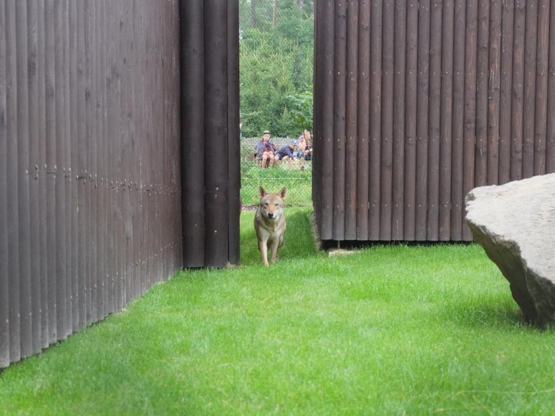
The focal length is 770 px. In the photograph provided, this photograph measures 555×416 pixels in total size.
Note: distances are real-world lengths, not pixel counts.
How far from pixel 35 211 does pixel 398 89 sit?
654 centimetres

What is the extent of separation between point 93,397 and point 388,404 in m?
1.46

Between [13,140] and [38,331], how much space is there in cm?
112

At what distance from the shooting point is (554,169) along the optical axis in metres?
10.2

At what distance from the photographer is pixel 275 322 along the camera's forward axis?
5.55m

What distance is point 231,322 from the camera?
5.58 m

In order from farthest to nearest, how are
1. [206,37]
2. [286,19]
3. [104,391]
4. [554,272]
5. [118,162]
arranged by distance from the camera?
[286,19]
[206,37]
[118,162]
[554,272]
[104,391]

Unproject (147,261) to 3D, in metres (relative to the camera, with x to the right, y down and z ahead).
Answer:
(-1.23, 0.51, 7.29)

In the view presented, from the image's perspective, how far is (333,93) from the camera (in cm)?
1000

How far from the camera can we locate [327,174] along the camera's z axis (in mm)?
10060

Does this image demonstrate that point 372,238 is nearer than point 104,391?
No

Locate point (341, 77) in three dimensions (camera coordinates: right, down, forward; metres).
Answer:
(0.84, -1.69, 9.99)

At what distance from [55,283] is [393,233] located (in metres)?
6.10

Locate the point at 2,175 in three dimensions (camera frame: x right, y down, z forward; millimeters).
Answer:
(-1444, -168, 4024)

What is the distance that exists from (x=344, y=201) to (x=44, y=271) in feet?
19.7

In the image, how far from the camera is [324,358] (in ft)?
14.7

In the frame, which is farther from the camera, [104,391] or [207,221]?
[207,221]

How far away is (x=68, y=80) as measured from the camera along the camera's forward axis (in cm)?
502

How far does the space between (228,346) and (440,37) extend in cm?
647

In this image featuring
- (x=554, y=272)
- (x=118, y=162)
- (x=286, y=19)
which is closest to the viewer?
(x=554, y=272)

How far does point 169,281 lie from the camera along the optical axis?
812 cm

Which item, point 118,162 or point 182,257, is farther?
point 182,257

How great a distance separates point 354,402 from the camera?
375 cm
